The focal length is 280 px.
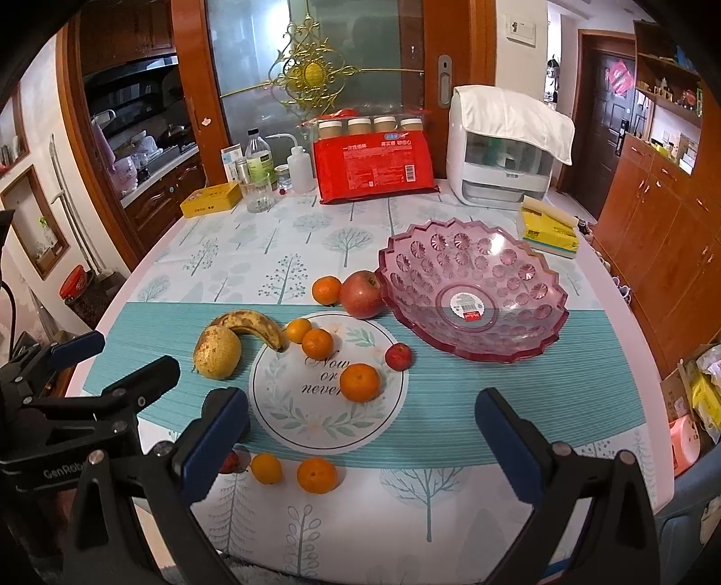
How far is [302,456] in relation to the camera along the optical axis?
27.0 cm

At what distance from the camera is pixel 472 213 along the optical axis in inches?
22.71

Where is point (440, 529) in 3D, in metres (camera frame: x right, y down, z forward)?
(0.081, 0.224, 0.206)

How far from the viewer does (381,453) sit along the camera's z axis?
269 millimetres

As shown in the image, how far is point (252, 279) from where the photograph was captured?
46.6cm

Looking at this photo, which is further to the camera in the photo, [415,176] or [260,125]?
[260,125]

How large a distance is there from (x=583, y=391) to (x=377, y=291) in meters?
0.333

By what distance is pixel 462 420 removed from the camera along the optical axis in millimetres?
286

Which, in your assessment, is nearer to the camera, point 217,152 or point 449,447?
point 449,447

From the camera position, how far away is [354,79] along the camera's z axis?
1.812 feet

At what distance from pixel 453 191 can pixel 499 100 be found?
291 millimetres

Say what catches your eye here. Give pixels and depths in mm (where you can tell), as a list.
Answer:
- orange (360, 383): 293 mm
- empty pink glass bowl (473, 288)

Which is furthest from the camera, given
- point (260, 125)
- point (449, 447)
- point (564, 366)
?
point (260, 125)

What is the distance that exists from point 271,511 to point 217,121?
3.145ft

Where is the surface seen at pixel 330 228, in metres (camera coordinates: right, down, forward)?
(-0.065, -0.170, 0.556)

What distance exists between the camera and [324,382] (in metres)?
0.331

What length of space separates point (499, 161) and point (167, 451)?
695 mm

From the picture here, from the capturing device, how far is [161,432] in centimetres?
27.8
